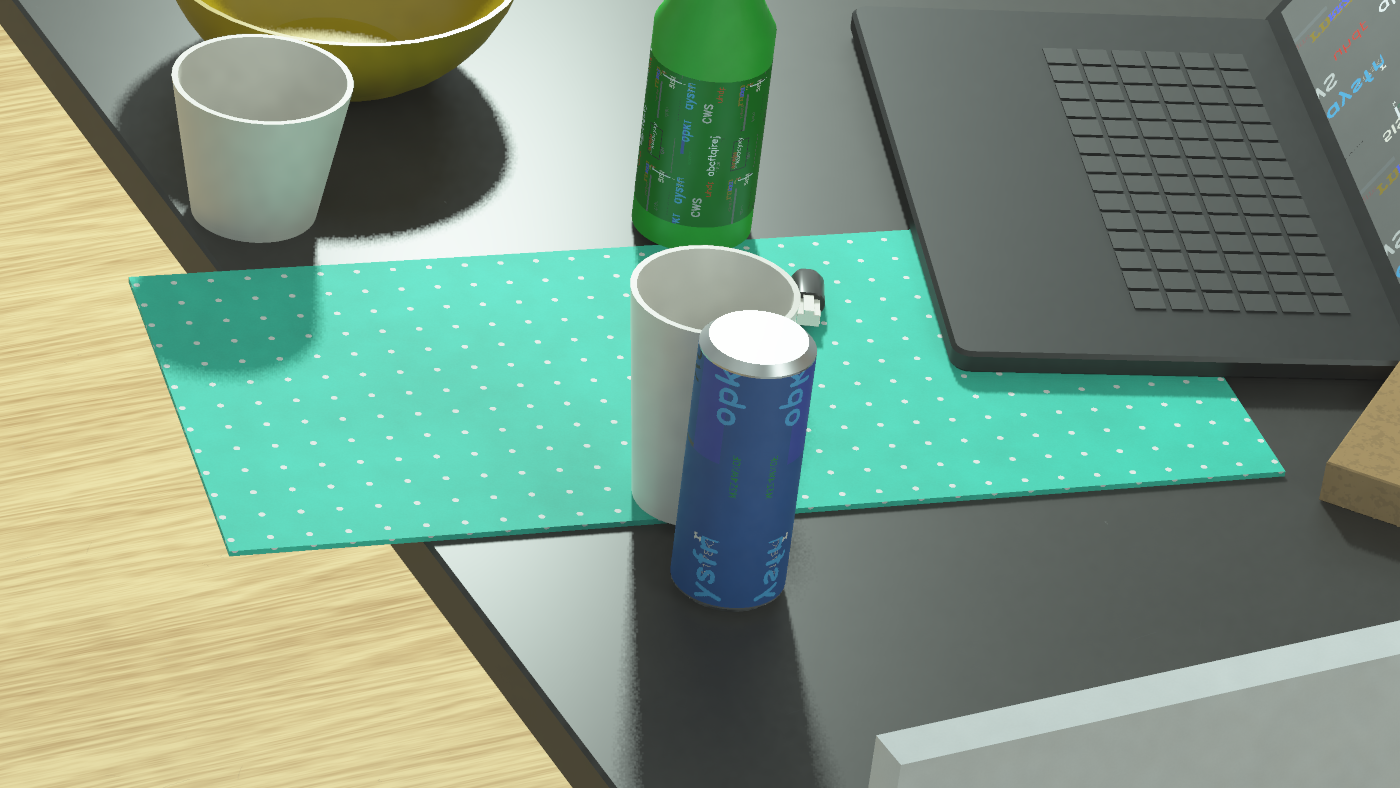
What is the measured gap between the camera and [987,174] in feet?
9.11

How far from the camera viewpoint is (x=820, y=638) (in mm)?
2437

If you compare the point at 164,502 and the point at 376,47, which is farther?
the point at 164,502

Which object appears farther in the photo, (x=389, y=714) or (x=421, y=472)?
(x=389, y=714)

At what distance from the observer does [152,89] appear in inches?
109.85

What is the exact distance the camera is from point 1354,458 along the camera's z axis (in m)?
2.57

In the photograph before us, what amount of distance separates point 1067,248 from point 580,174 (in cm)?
25.4

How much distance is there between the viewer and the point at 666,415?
8.073ft

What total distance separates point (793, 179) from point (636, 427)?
33.3 centimetres

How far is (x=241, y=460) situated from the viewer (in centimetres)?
250.3

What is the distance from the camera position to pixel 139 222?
13.839ft

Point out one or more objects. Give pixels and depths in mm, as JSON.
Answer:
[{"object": "plug", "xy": [809, 296], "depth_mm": 2657}, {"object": "can", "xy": [743, 460], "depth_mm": 2397}]

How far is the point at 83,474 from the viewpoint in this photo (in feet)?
12.84

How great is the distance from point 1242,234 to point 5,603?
1.29m

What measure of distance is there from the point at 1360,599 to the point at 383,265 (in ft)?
1.69

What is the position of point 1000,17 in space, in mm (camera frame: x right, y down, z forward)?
(163, -205, 2923)

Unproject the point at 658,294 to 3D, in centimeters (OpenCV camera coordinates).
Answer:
(-1.9, -4.6, 248.8)

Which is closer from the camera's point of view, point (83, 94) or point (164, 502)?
point (83, 94)
